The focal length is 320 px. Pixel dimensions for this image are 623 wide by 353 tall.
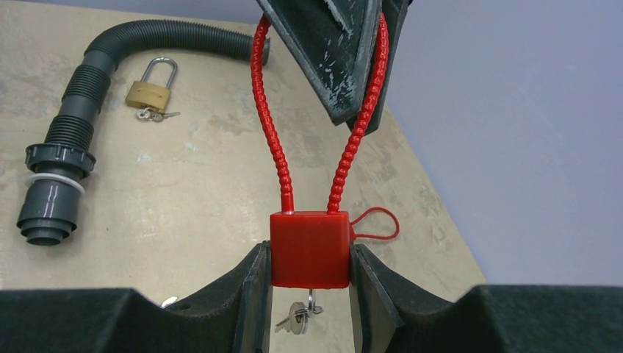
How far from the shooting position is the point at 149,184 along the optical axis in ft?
1.489

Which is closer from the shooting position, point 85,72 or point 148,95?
point 85,72

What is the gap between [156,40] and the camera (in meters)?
0.567

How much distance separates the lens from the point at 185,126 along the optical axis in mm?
525

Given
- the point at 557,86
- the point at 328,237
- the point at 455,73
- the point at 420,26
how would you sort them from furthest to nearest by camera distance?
the point at 420,26, the point at 455,73, the point at 557,86, the point at 328,237

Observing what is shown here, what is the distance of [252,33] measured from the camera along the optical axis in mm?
714

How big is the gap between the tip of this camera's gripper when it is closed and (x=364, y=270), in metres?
0.049

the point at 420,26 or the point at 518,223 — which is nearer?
the point at 518,223

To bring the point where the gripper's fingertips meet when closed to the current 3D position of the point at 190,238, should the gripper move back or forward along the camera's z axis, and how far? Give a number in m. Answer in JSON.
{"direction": "forward", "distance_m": 0.289}

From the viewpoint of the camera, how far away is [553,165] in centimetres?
48.1

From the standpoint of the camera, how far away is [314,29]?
0.436ft

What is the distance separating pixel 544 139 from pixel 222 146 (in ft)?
1.674

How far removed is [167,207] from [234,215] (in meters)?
0.094

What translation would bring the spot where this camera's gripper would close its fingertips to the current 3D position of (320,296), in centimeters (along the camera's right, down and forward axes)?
(0.7, 14.2, 31.3)

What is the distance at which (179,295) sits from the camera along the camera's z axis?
396mm

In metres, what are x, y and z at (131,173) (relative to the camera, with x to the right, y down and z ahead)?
(-0.265, -0.011, 0.453)

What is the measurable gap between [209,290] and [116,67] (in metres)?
0.567

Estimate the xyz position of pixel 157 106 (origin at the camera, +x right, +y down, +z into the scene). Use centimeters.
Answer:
(-25.6, -11.9, 50.9)

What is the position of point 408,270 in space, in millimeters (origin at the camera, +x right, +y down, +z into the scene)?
(155, 152, 541)

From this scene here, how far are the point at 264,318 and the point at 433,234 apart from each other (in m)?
0.554

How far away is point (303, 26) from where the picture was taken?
0.134m

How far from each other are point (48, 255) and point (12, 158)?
14.5cm

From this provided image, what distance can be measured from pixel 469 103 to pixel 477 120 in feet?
0.121

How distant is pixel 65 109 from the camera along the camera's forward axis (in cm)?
41.8

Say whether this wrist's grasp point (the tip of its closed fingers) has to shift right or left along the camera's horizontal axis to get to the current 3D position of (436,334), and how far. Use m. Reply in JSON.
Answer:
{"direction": "right", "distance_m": 0.019}

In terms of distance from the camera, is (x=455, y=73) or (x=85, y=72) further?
(x=455, y=73)

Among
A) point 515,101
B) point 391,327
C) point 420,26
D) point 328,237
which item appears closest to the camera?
point 391,327
